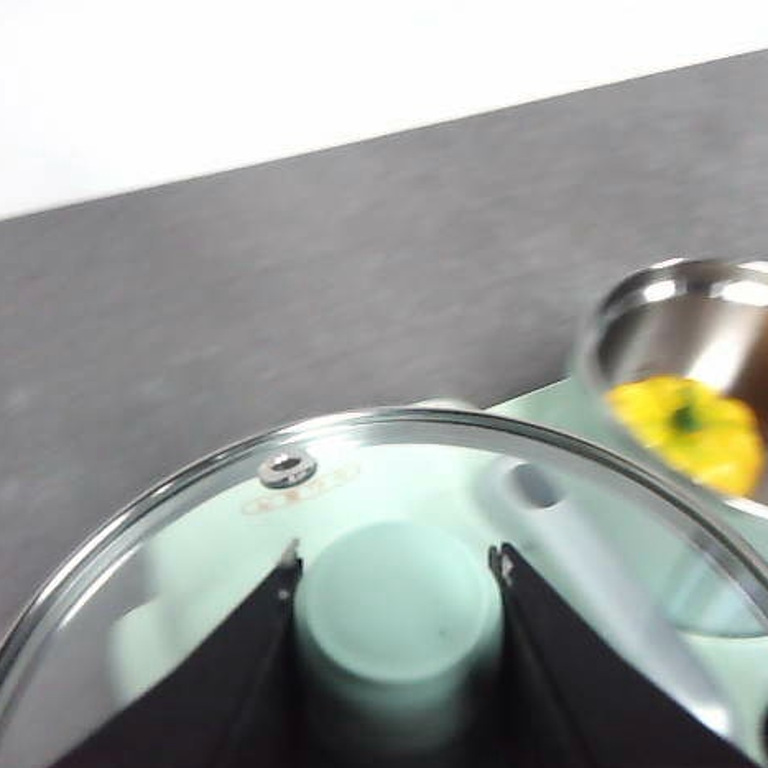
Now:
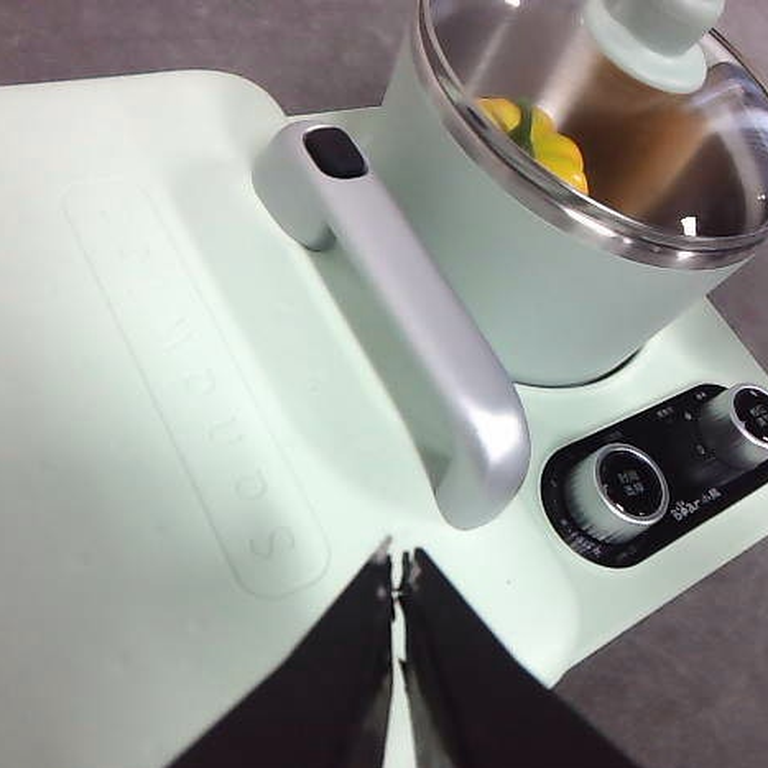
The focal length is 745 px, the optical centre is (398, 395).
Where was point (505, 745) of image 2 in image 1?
on the gripper
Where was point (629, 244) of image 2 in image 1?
out of view
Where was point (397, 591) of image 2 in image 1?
on the gripper
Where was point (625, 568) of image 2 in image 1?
out of view
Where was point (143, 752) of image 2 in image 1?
out of view
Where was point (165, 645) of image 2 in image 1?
out of view
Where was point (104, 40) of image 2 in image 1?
[332, 357]
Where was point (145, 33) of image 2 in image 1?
[361, 344]
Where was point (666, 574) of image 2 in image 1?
out of view
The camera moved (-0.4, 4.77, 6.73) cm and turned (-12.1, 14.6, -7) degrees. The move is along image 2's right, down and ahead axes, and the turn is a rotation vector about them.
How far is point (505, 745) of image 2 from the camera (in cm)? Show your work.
Match in image 1: it moves with the camera, so can't triangulate
Depth by eye ≈ 7.0 cm
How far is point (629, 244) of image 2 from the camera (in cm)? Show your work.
Match in image 1: out of view, so can't triangulate
Depth by eye ≈ 24.2 cm
